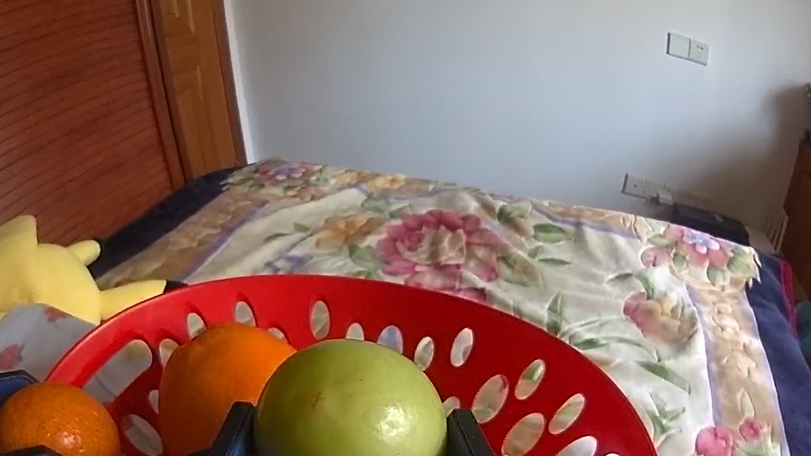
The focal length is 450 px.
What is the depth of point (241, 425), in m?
0.107
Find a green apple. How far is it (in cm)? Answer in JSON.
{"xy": [348, 430], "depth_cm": 9.4}
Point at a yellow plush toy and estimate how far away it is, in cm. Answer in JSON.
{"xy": [15, 271], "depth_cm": 50.7}
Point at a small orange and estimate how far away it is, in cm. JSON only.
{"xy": [60, 417], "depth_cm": 11.1}
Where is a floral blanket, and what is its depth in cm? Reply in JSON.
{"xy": [649, 298], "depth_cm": 73.9}
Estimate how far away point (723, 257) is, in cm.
78.0
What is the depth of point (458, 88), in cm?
162.7
